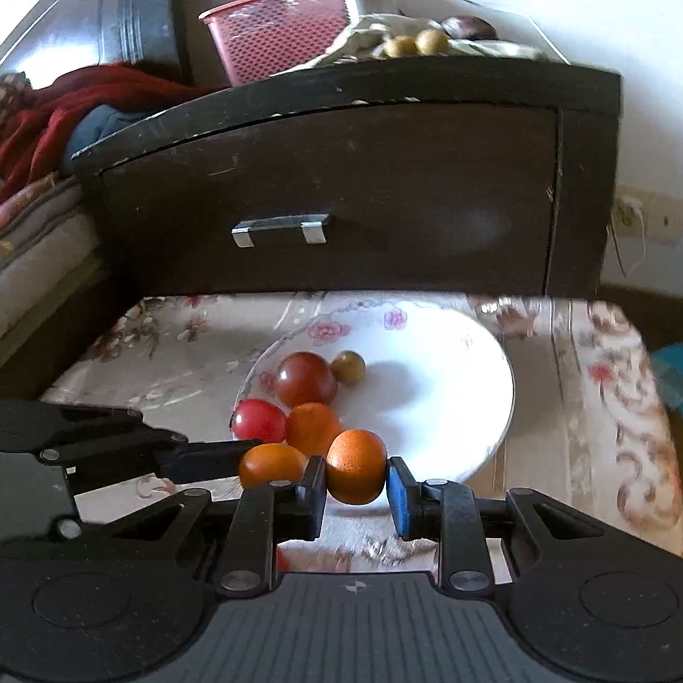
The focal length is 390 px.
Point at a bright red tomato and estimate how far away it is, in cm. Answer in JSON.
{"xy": [258, 419], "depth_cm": 22.1}
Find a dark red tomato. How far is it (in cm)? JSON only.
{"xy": [304, 379], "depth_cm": 25.3}
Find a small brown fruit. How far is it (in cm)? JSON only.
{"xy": [348, 367], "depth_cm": 27.7}
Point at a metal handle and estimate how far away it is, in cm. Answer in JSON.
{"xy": [280, 227], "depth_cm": 31.4}
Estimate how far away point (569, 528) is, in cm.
7.1
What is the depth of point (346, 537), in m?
0.21
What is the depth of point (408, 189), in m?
0.28
